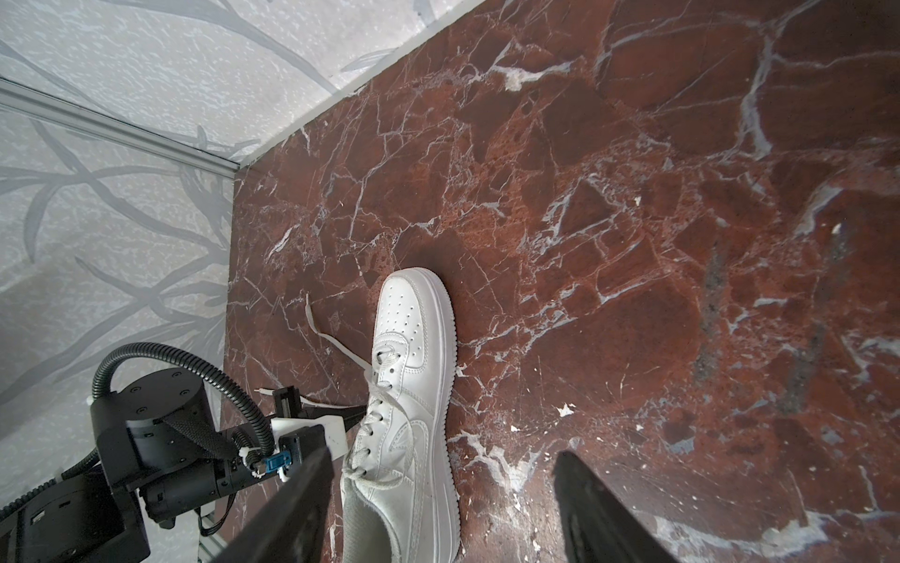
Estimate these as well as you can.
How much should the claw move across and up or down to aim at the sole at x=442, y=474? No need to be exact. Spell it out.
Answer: right: six millimetres, down: two hundred four millimetres
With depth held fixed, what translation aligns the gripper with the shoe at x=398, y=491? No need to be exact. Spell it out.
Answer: left: thirty millimetres, down: one hundred seventy millimetres
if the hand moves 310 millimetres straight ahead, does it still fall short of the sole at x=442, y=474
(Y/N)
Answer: N
